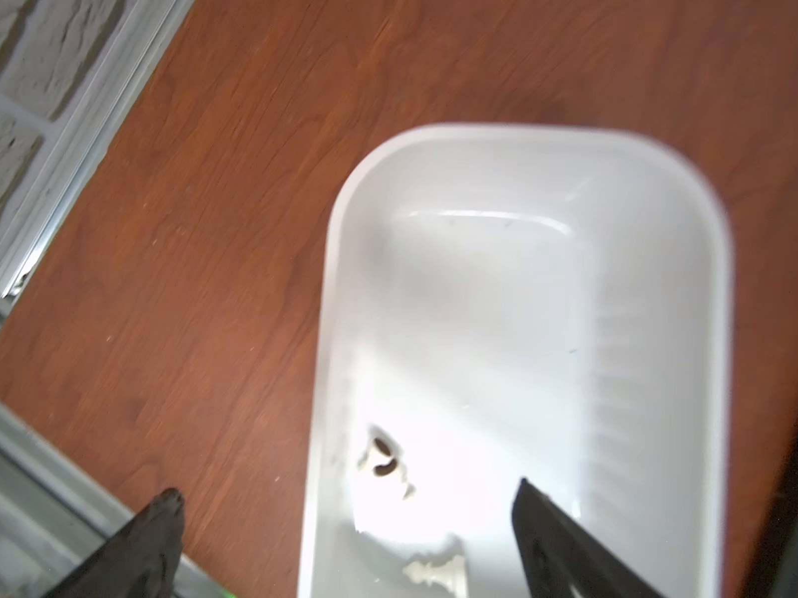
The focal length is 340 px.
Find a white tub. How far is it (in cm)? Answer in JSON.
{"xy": [615, 362], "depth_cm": 19.2}
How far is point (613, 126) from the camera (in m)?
0.212
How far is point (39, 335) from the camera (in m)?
0.232
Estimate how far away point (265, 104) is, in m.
0.229
